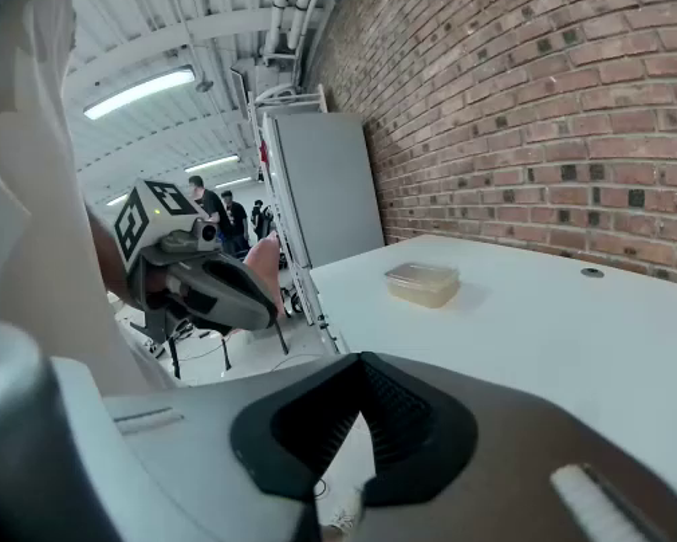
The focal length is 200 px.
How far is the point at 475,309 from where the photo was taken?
33.2 cm

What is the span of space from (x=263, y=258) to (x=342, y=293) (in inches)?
36.94

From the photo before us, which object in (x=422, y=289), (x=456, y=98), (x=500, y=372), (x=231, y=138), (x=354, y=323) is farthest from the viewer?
(x=231, y=138)

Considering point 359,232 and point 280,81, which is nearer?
point 359,232

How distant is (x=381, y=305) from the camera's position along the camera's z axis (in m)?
0.452

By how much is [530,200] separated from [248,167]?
4746 mm

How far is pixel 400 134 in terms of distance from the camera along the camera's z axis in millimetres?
850

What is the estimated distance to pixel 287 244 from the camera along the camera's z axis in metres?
1.470

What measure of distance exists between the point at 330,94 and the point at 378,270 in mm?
1715

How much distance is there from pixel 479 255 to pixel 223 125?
4194mm

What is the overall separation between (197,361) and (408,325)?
2.024m

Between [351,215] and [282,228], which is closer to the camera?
[351,215]

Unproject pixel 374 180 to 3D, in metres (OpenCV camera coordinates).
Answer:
(0.233, -0.603, 1.251)

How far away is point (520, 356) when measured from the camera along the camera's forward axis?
0.673 feet

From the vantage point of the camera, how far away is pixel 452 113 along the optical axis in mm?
541

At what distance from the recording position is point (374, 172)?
121.3 centimetres

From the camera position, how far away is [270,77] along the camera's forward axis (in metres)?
1.713

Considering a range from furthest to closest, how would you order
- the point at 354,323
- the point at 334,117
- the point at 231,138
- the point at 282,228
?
the point at 231,138, the point at 282,228, the point at 334,117, the point at 354,323

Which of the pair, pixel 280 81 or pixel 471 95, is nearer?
pixel 471 95

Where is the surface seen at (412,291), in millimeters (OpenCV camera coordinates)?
(153, 45, 404)

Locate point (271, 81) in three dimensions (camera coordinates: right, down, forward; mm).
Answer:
(-868, -2204, 1790)

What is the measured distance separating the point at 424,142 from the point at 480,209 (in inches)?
15.47

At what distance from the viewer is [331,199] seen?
108.7 centimetres
